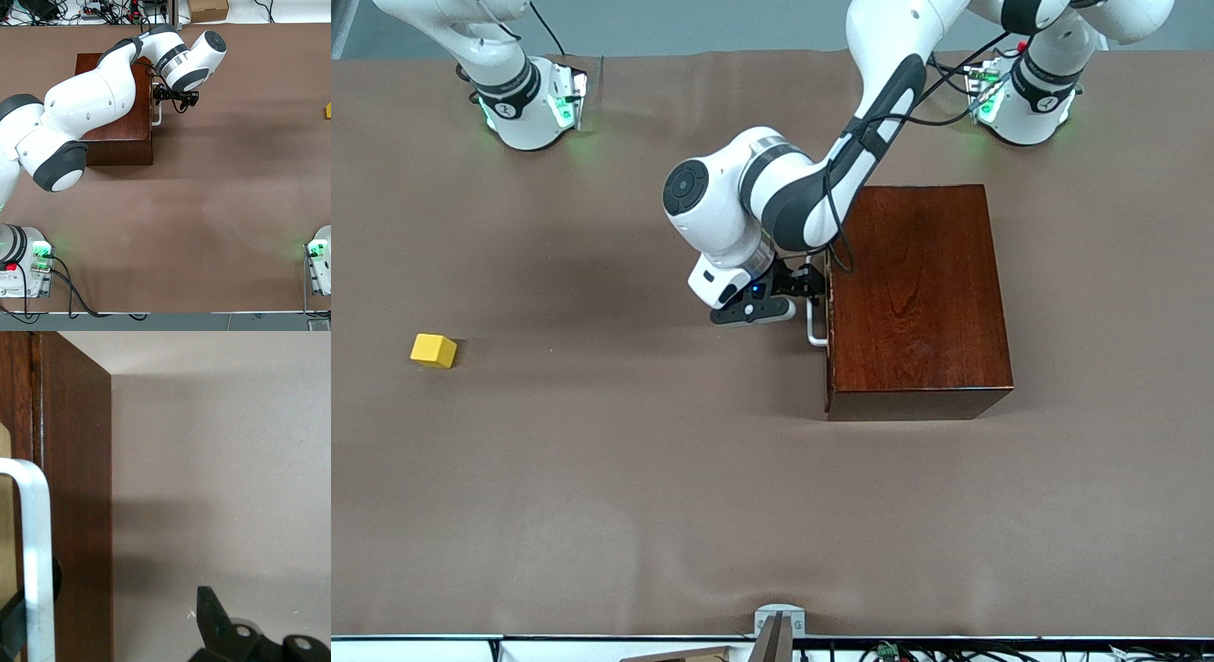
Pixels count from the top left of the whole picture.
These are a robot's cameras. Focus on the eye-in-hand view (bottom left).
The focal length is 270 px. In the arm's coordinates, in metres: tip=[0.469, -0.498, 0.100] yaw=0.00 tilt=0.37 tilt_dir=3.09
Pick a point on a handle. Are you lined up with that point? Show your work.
Handle: pixel (36, 558)
Where the gripper would land: (164, 553)
Error right in the picture ≈ -0.019 m
Error up in the picture ≈ 0.038 m
Picture right, in the arm's axes = (cos(yaw), sin(yaw)) = (cos(0.00), sin(0.00)) = (1.000, 0.000)
Picture up, in the arm's axes = (-sin(yaw), cos(yaw)) = (0.000, 1.000)
Move = error right × picture right + error up × picture up = -0.019 × (1.000, 0.000) + 0.038 × (0.000, 1.000) = (-0.019, 0.038) m
Goal = tip + move = (0.469, -0.498) + (-0.019, 0.038) = (0.450, -0.460) m
Length of the move = √((-0.019)² + 0.038²) = 0.042 m
Lined up (within 0.02 m)? 0.042 ≥ 0.02, so no
